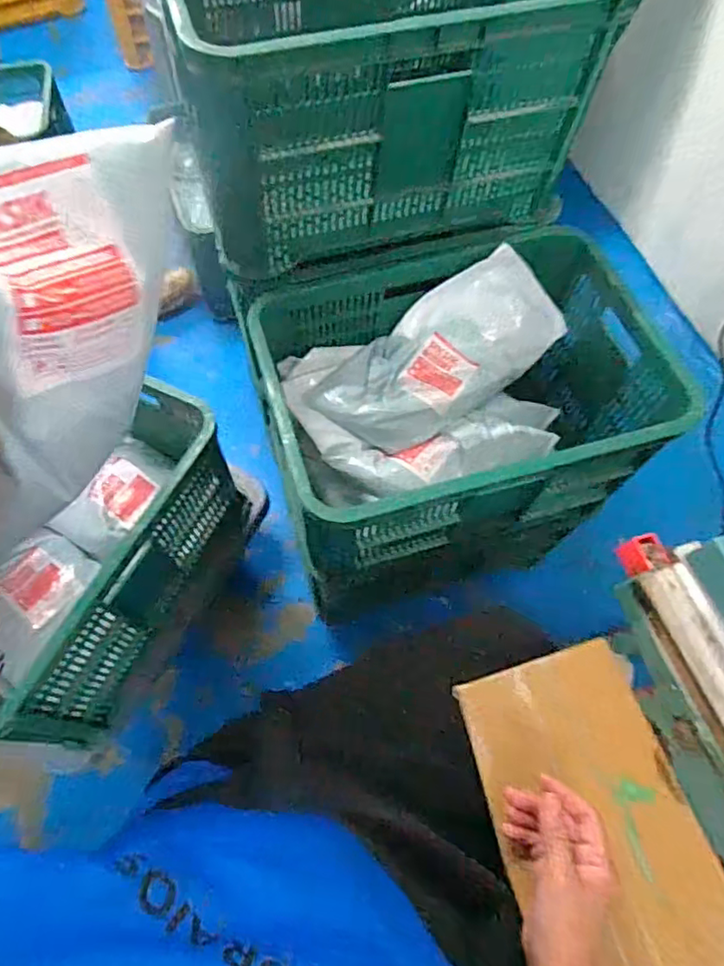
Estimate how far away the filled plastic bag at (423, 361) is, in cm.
89.2
